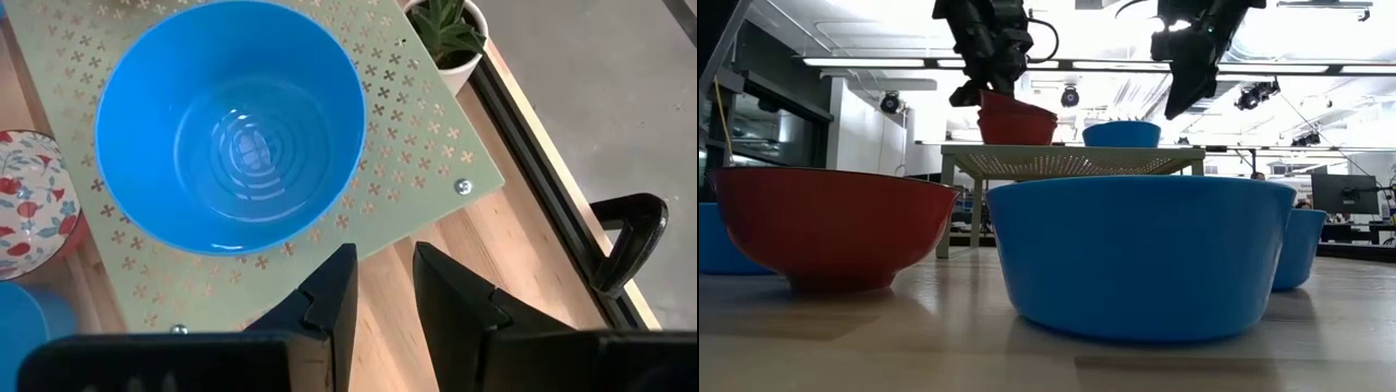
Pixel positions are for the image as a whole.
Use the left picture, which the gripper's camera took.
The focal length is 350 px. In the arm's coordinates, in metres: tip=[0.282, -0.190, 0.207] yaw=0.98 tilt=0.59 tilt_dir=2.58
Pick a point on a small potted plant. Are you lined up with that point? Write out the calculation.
Small potted plant: pixel (444, 33)
Spot straight below the gripper: (371, 272)
Offset right in the picture ≈ 0.056 m
Offset up in the picture ≈ 0.182 m
Picture right, in the arm's axes = (cos(yaw), sin(yaw)) = (cos(0.98), sin(0.98)) = (0.557, 0.830)
Picture up, in the arm's axes = (-sin(yaw), cos(yaw)) = (-0.830, 0.557)
Move = offset right × picture right + offset up × picture up = 0.056 × (0.557, 0.830) + 0.182 × (-0.830, 0.557) = (-0.120, 0.148) m
New position = tip + move = (0.282, -0.190) + (-0.120, 0.148) = (0.162, -0.042) m
Length of the move = √((-0.120)² + 0.148²) = 0.191 m
Lined up (within 0.02 m)? 0.191 ≥ 0.02, so no
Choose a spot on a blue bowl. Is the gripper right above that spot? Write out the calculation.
Blue bowl: pixel (231, 126)
Spot straight below the gripper: (371, 272)
Offset right in the picture ≈ -0.083 m
Offset up in the picture ≈ 0.078 m
Picture right, in the arm's axes = (cos(yaw), sin(yaw)) = (cos(0.98), sin(0.98)) = (0.557, 0.830)
Picture up, in the arm's axes = (-sin(yaw), cos(yaw)) = (-0.830, 0.557)
Move = offset right × picture right + offset up × picture up = -0.083 × (0.557, 0.830) + 0.078 × (-0.830, 0.557) = (-0.111, -0.025) m
New position = tip + move = (0.282, -0.190) + (-0.111, -0.025) = (0.171, -0.215) m
Length of the move = √((-0.111)² + (-0.025)²) = 0.114 m
Lined up (within 0.02 m)? 0.114 ≥ 0.02, so no
